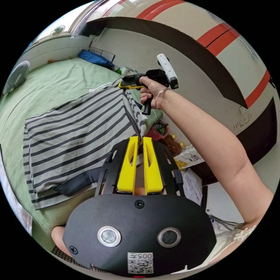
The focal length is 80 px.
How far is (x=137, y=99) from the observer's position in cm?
66.2

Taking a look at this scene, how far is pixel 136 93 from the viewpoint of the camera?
685 mm
